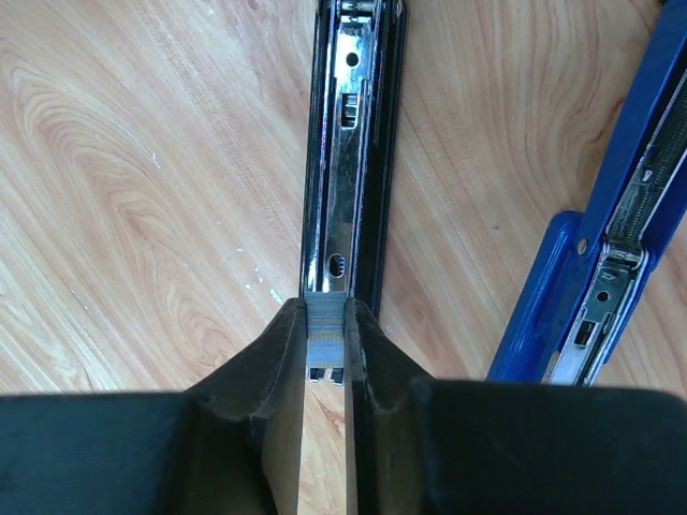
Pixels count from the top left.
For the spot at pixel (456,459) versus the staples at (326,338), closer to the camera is the spot at pixel (456,459).
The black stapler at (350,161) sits 15.0 centimetres from the camera.
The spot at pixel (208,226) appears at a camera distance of 20.2 centimetres.
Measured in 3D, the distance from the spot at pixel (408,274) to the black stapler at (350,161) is 6.8 centimetres.
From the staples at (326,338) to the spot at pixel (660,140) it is 12.2 centimetres.
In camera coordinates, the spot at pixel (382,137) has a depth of 15.6 centimetres.
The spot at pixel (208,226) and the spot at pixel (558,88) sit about 14.9 centimetres from each other.
